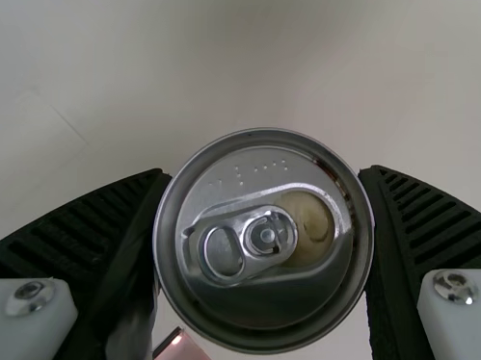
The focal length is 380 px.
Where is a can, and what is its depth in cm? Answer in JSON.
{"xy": [264, 225], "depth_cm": 9.8}
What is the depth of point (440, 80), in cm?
28.7
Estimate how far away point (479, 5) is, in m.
0.306
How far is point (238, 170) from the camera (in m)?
0.105
